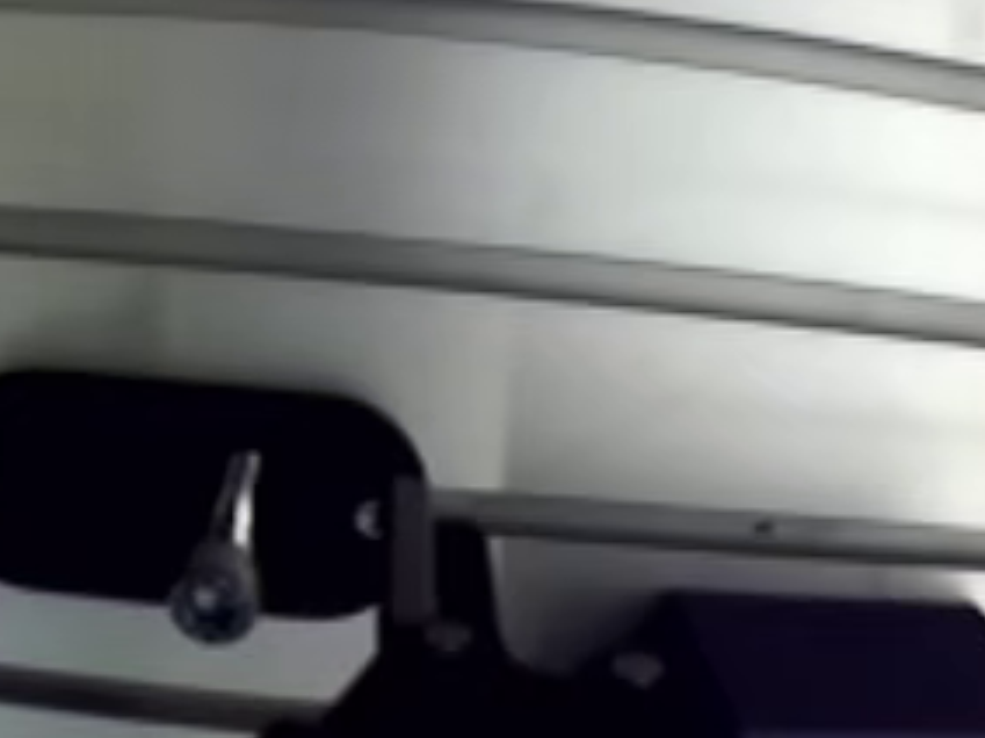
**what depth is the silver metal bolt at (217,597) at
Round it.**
around 0.22 metres

